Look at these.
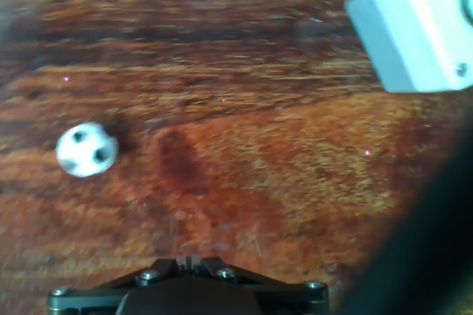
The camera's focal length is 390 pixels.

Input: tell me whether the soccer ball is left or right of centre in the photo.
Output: left
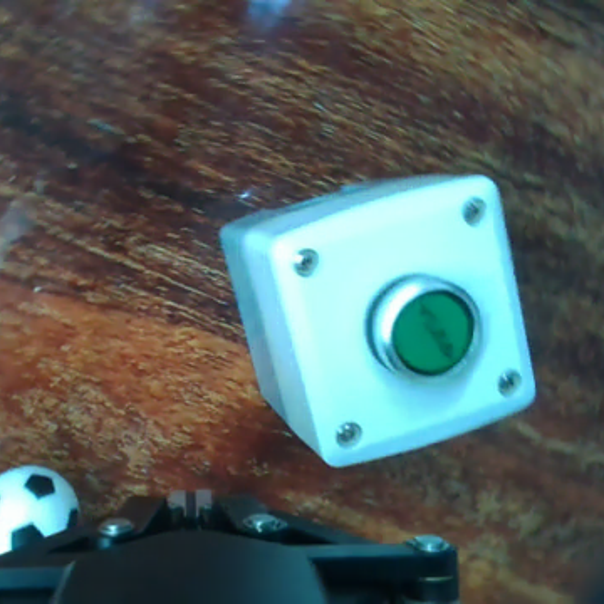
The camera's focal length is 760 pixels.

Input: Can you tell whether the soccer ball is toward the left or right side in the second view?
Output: left
